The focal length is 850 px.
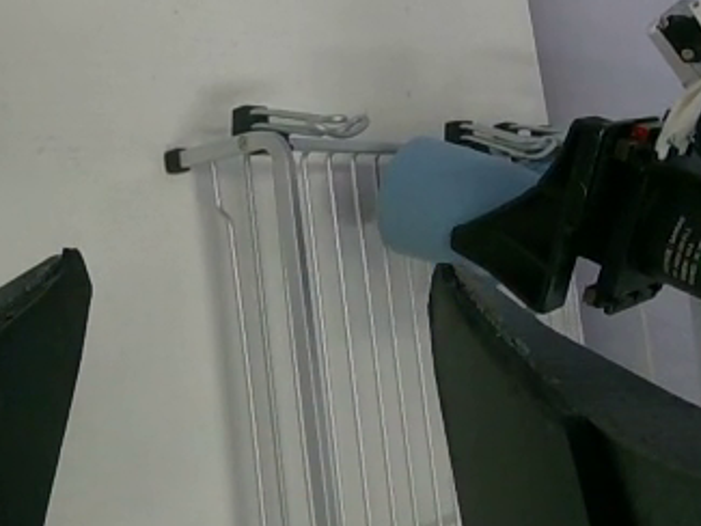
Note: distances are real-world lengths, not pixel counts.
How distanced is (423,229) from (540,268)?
0.103 meters

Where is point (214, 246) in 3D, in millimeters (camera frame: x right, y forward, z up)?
(-84, 519, 10)

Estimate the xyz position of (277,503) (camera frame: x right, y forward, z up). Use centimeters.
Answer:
(-4.7, 54.4, -15.0)

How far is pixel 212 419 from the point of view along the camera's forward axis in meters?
0.509

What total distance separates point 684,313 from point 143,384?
0.573 metres

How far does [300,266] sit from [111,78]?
15.3 centimetres

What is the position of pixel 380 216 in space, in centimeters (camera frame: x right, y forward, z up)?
(1.9, 54.2, 3.0)

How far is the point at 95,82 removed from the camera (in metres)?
0.462

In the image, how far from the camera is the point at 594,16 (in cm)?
85.9

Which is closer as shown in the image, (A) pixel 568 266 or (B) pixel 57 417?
(B) pixel 57 417

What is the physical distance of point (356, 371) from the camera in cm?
60.8

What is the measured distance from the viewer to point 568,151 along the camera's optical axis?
1.344 ft

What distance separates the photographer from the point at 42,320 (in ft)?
0.401

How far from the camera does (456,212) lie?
0.508 m

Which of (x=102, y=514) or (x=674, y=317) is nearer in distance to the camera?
(x=102, y=514)

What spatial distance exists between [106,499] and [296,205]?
7.30 inches

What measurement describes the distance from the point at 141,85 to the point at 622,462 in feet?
1.494

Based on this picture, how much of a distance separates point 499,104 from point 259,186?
12.78 inches

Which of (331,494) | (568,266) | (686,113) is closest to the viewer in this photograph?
(686,113)

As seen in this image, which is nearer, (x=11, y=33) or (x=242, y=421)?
(x=11, y=33)

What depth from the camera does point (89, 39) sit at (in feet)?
1.509

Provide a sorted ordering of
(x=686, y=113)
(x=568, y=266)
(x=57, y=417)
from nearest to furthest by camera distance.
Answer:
(x=57, y=417)
(x=686, y=113)
(x=568, y=266)

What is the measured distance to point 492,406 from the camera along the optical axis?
0.112 meters
